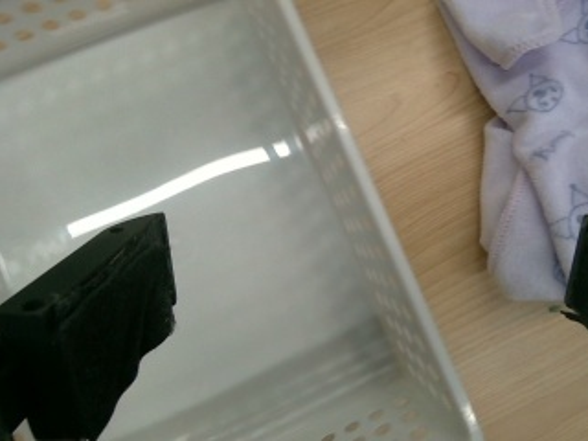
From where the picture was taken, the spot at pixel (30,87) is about 25 centimeters away.
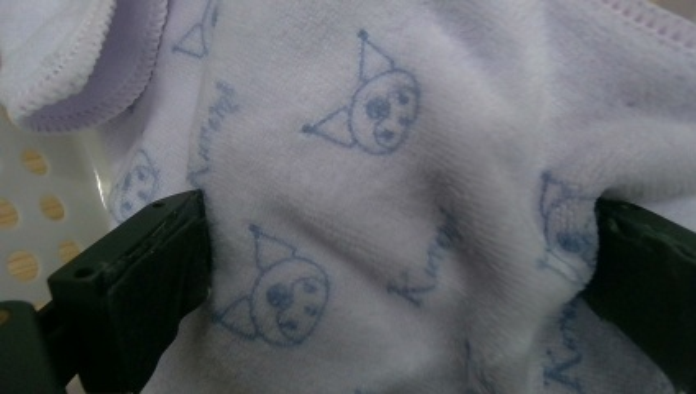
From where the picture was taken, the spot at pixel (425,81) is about 7 centimeters away.
